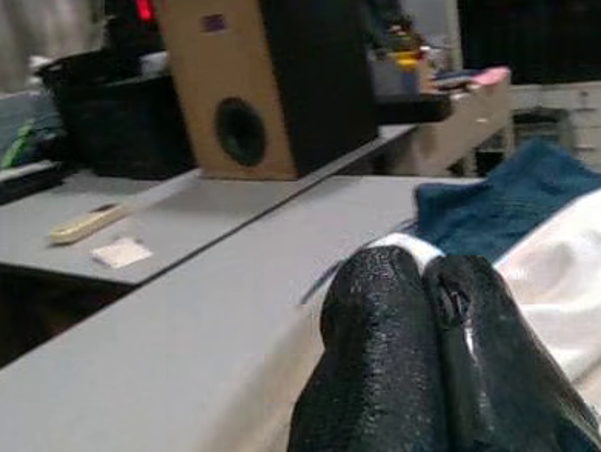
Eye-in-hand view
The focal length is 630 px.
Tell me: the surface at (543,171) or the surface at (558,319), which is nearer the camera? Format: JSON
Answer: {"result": "surface at (558,319)"}
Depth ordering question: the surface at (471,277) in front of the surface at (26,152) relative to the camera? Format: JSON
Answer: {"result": true}
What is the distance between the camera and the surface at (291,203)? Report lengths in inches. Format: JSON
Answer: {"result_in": 35.2}
